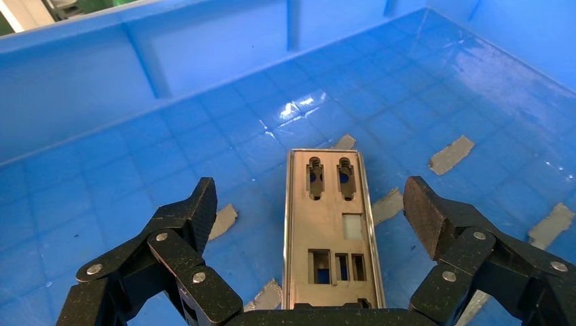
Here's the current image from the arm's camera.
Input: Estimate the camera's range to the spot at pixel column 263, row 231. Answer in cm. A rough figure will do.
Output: 20 cm
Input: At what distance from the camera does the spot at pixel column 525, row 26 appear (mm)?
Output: 299 mm
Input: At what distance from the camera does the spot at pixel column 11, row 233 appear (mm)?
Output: 193 mm
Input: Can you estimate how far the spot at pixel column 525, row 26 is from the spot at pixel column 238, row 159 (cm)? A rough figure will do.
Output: 32 cm
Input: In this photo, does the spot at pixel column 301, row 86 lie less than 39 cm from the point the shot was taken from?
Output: Yes
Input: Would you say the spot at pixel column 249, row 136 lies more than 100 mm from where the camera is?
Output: Yes
